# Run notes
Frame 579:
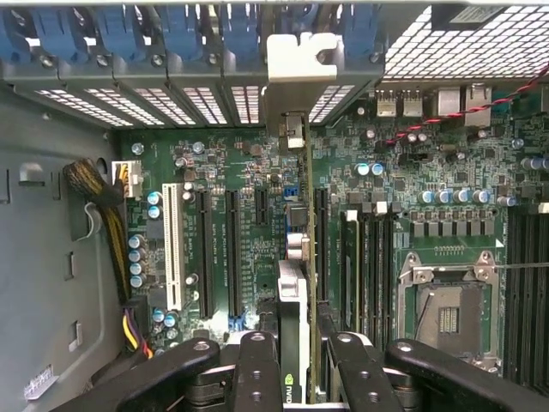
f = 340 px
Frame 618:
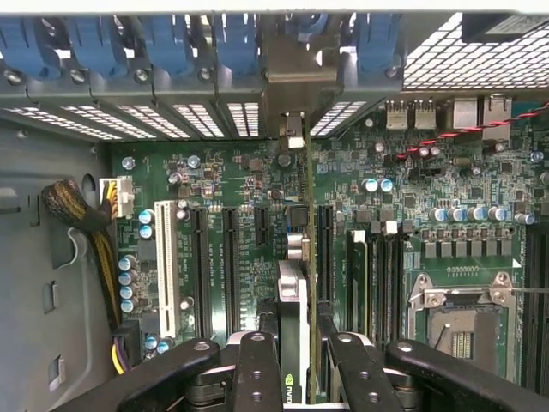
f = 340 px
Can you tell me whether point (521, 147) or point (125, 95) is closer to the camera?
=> point (125, 95)
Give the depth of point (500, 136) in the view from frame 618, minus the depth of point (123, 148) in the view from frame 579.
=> -3.8 cm
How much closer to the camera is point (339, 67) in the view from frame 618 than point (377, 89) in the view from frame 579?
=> 10.9 cm
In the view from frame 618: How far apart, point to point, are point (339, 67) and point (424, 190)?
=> 14.4 cm
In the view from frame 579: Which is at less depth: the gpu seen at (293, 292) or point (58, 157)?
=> the gpu seen at (293, 292)
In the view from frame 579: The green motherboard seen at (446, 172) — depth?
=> 24.4 cm
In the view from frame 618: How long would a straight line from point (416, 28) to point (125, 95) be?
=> 9.7 cm
